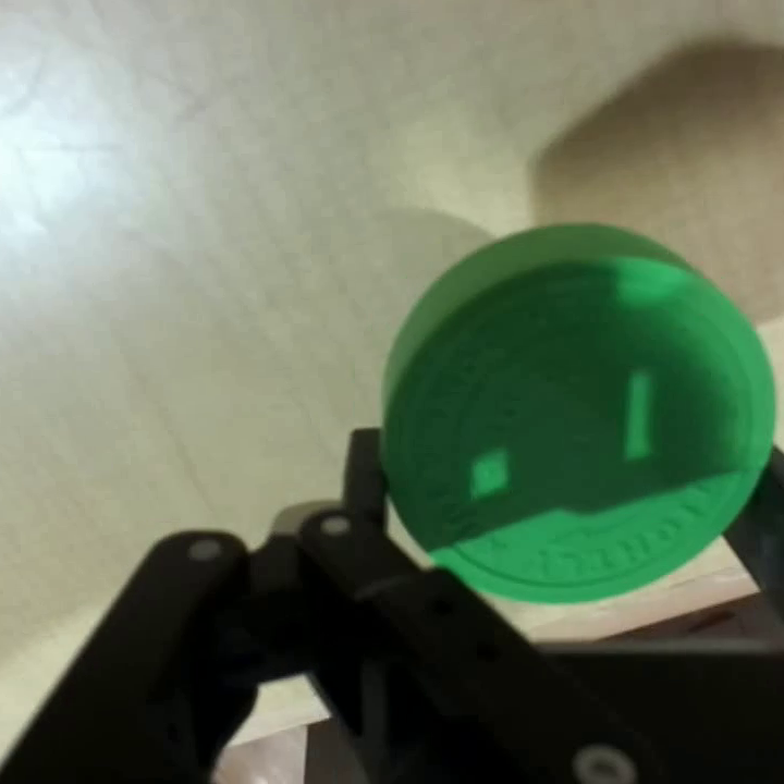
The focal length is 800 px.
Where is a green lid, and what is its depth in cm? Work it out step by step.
Position in the image: (582, 522)
Edges: (383, 414), (774, 414)
Span in the image = 774 − 383 = 391 px
Actual span ≈ 6.7 cm
Distance from the camera = focal length × actual span ÷ span in the image = 800 × 6.7 ÷ 391 = 13.7 cm
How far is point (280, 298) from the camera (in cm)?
21.6
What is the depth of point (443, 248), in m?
0.210
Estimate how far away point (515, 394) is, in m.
0.134
